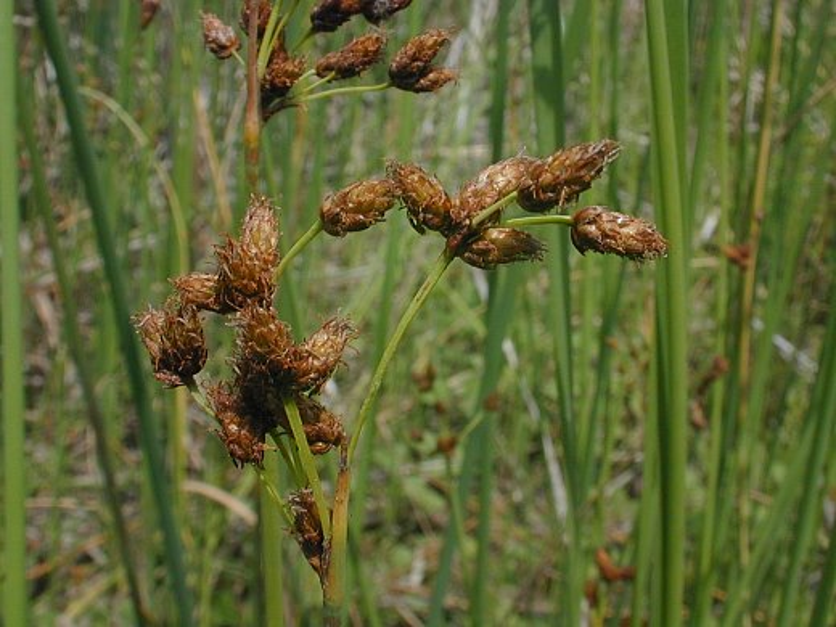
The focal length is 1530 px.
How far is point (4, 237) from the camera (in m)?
0.15
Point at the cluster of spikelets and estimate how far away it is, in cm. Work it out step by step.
Location: (491, 201)
Opposite edges: (323, 204), (655, 227)
Size in the image = sqrt((655 - 323)**2 + (227 - 204)**2) = 333 px
Actual size ~ 3.5 cm
Distance = focal length * actual size / size in the image = 1530 * 3.5 / 333 = 16.1 cm
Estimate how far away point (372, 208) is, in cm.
17.0
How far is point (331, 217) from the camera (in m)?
0.17
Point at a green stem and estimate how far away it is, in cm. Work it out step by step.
Location: (396, 344)
Opposite edges: (348, 457), (446, 249)
Size in the image = sqrt((446 - 348)**2 + (457 - 249)**2) = 230 px
Actual size ~ 2.3 cm
Distance = focal length * actual size / size in the image = 1530 * 2.3 / 230 = 15.3 cm
